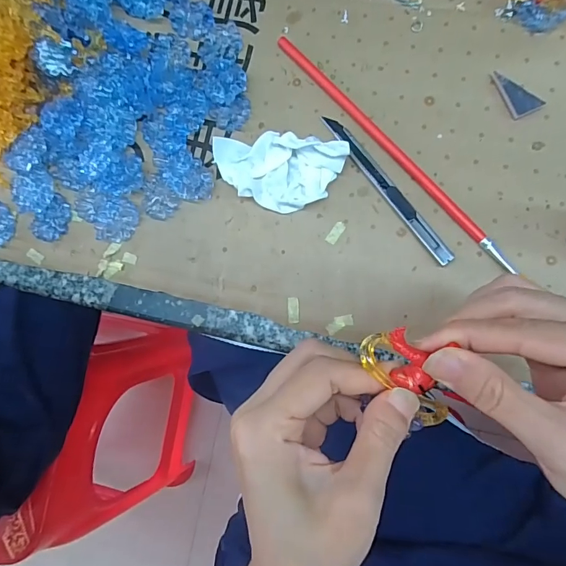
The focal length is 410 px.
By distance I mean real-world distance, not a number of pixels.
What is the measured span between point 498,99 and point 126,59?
0.281m

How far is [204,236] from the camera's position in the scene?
317mm

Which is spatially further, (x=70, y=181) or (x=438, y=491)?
(x=438, y=491)

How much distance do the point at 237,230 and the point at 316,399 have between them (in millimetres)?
168

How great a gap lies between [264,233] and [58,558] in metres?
2.135

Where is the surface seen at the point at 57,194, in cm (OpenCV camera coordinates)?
(-18.1, -7.1, 33.2)

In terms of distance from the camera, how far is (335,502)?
16.5 cm

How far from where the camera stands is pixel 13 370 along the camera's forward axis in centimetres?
47.1

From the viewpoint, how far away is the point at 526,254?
0.282 m

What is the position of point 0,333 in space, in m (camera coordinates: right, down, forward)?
(-0.318, 0.057, 0.466)

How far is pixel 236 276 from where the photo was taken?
1.023ft

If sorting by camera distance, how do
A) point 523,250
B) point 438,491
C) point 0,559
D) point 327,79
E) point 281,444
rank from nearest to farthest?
point 281,444 < point 523,250 < point 327,79 < point 438,491 < point 0,559

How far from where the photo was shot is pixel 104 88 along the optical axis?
0.320 meters

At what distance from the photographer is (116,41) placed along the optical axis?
0.328 m

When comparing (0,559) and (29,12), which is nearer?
(29,12)

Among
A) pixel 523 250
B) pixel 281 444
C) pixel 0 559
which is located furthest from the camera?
pixel 0 559

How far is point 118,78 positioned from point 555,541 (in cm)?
50.9

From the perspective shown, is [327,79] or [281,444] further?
[327,79]

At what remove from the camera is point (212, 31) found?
331 mm

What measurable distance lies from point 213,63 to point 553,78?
0.823ft

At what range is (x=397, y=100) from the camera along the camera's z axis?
30.8cm

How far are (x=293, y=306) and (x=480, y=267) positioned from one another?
132 millimetres

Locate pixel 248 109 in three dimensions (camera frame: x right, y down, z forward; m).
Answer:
(-0.027, -0.134, 0.322)
